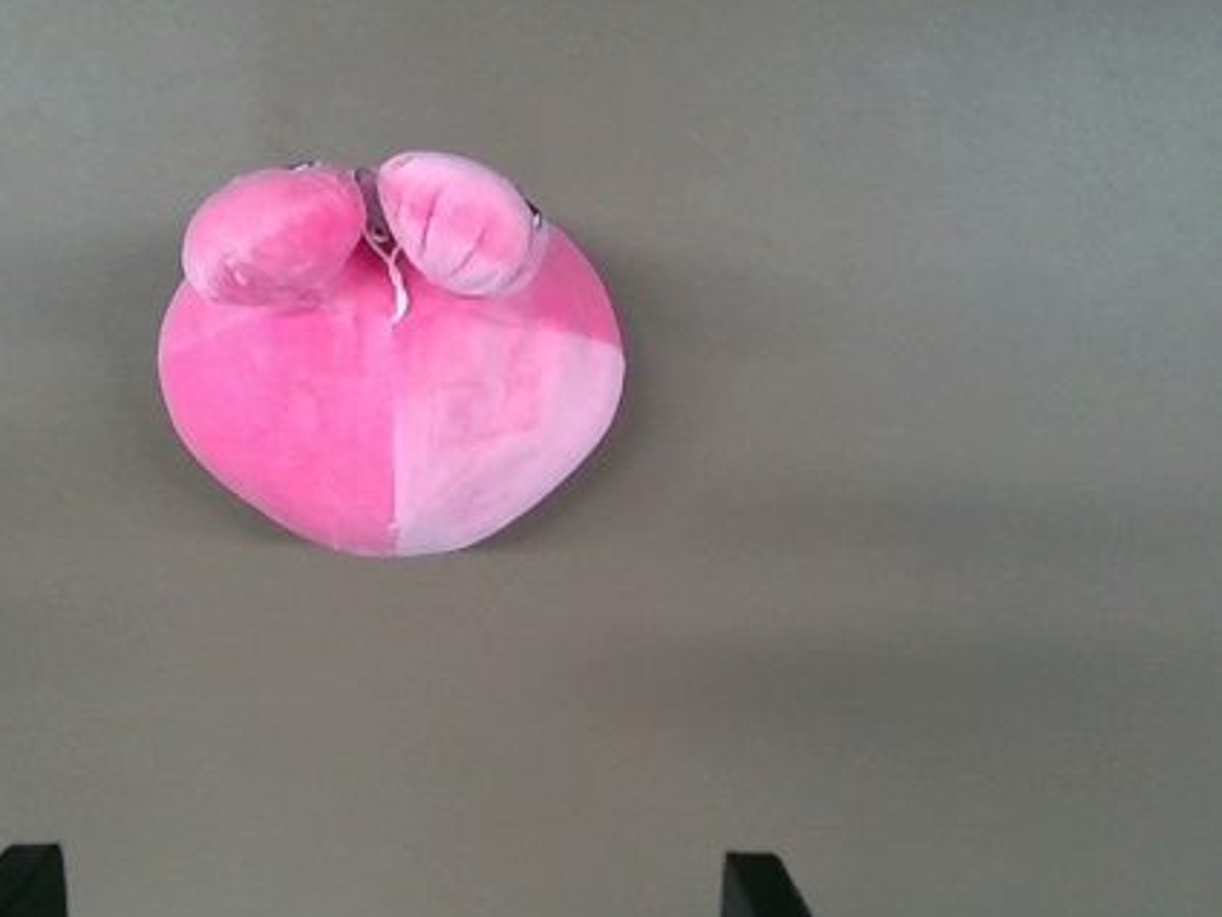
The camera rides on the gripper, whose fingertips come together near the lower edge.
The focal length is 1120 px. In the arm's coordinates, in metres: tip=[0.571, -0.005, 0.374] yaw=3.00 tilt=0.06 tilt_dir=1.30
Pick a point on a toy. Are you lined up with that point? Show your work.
Toy: pixel (393, 361)
Where the gripper would land: (448, 517)
Gap right in the image ~ -0.017 m
Gap up in the image ~ 0.060 m
Image right, in the arm's axes = (cos(yaw), sin(yaw)) = (cos(3.00), sin(3.00)) = (-0.990, 0.141)
Image up, in the arm's axes = (-sin(yaw), cos(yaw)) = (-0.141, -0.990)
Move = gap right * image right + gap up * image up = -0.017 * (-0.990, 0.141) + 0.060 * (-0.141, -0.990) = (0.008, -0.062) m
New position = tip + move = (0.571, -0.005) + (0.008, -0.062) = (0.579, -0.067) m
Length of the move = sqrt(0.008**2 + (-0.062)**2) = 0.063 m
Lined up (within 0.02 m)? 0.063 >= 0.02, so no
